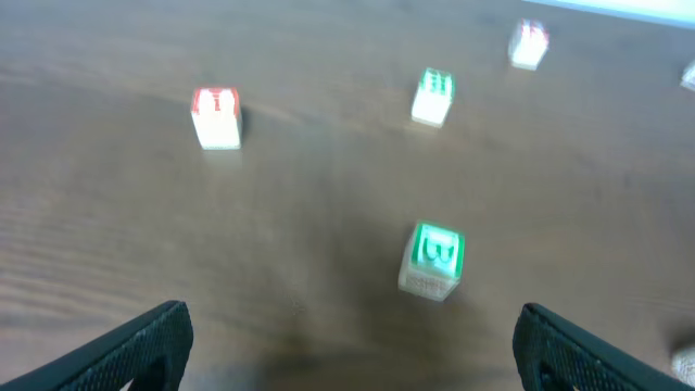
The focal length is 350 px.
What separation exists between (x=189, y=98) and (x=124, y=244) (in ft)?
0.471

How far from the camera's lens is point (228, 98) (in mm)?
263

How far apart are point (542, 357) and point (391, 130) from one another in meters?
0.248

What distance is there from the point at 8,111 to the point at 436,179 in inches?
13.23

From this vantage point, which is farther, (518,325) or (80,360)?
(518,325)

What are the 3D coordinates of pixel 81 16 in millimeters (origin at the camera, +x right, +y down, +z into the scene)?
(-274, -183, 357)

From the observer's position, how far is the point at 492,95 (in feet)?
1.193

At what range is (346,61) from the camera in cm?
36.6

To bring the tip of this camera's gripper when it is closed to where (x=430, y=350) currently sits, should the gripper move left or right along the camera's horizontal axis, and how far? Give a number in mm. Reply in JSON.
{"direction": "right", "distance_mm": 47}

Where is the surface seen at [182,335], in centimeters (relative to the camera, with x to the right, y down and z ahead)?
(-4.4, 3.7, 9.3)

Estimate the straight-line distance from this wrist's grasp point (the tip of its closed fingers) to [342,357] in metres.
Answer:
0.113

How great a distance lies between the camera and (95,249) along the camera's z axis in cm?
21.3

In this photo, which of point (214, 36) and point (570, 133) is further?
point (214, 36)

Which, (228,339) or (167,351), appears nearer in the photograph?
(167,351)

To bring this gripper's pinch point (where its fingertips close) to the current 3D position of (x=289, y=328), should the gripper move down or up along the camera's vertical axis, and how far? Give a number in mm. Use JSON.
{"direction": "down", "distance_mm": 41}

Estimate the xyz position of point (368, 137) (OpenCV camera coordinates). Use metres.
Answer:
(0.016, -0.050, 0.302)

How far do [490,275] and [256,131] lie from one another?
0.681 feet

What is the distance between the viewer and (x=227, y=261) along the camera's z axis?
0.219m

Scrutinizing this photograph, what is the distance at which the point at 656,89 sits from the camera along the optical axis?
41.3cm

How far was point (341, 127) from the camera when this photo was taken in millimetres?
305

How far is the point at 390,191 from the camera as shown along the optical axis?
10.59 inches

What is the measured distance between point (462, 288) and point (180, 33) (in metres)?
0.362

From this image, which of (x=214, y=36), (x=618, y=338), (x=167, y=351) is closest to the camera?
(x=167, y=351)

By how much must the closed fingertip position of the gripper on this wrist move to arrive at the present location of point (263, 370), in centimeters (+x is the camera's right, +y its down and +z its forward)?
(-4.5, 5.9, 9.0)

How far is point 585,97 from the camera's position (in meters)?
0.384

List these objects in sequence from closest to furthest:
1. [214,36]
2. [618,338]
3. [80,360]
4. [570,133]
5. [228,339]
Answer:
[80,360] < [228,339] < [618,338] < [570,133] < [214,36]

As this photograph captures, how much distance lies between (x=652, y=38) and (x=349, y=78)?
472 mm
